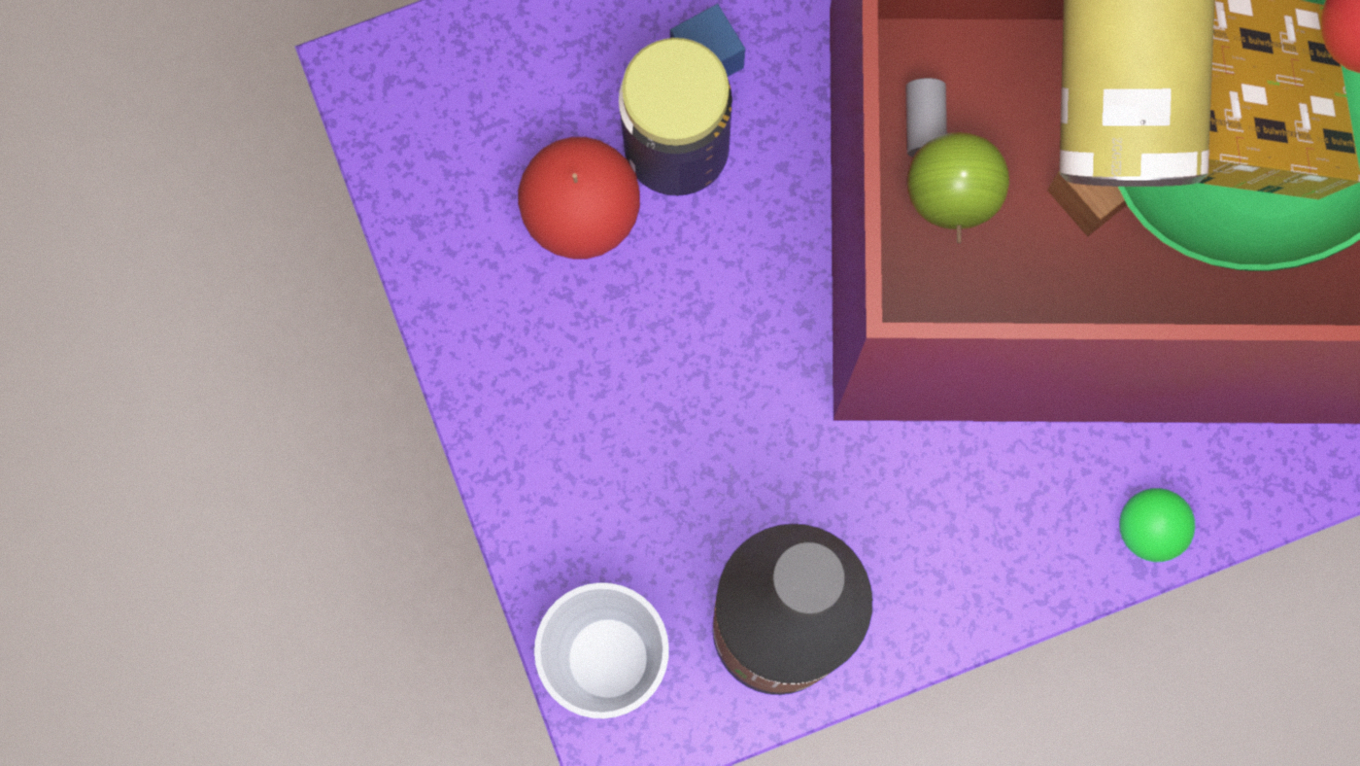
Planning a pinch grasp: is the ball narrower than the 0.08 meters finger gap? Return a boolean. True
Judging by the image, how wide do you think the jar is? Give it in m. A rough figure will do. Approximately 0.06 meters.
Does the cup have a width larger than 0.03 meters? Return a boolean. True
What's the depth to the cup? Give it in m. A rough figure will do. Approximately 1.09 meters.
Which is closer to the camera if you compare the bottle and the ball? The bottle.
